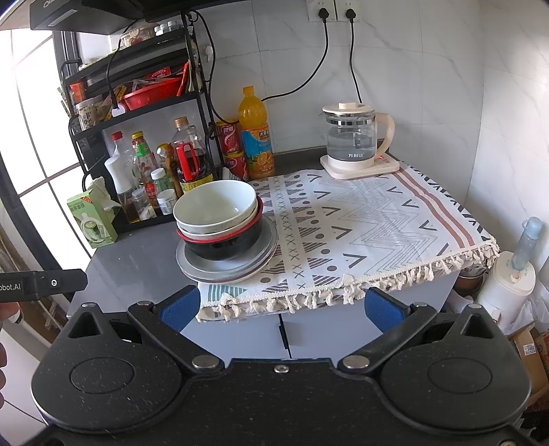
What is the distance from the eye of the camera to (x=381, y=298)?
10.9 centimetres

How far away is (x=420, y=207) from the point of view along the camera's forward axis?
543 mm

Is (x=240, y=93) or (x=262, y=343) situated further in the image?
(x=240, y=93)

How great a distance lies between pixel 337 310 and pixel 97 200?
64.8cm

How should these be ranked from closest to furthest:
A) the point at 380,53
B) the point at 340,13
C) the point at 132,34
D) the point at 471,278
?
the point at 132,34 < the point at 340,13 < the point at 380,53 < the point at 471,278

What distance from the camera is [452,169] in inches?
37.43

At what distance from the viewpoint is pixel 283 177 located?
745 mm

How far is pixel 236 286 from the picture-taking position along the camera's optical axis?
429mm

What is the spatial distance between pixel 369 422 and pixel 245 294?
39.4 cm

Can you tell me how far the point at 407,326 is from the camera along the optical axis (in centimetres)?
7.0

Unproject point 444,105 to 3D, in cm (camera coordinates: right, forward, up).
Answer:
(63.4, 76.7, 46.9)

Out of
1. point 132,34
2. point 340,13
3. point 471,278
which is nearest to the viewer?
point 132,34

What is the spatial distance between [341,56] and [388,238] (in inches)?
22.24

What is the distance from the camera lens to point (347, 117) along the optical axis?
0.602 m

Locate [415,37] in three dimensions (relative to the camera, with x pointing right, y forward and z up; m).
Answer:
(0.456, 0.603, 0.643)

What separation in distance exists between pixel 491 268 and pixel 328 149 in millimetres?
716

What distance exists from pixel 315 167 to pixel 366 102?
28.8 cm

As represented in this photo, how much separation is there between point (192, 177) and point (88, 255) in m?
0.775

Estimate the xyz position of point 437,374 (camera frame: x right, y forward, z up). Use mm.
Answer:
(37, 45, -36)

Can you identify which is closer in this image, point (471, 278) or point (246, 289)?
point (246, 289)

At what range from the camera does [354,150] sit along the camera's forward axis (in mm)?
645

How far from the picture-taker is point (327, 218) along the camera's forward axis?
559 millimetres

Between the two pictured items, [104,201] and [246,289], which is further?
[104,201]
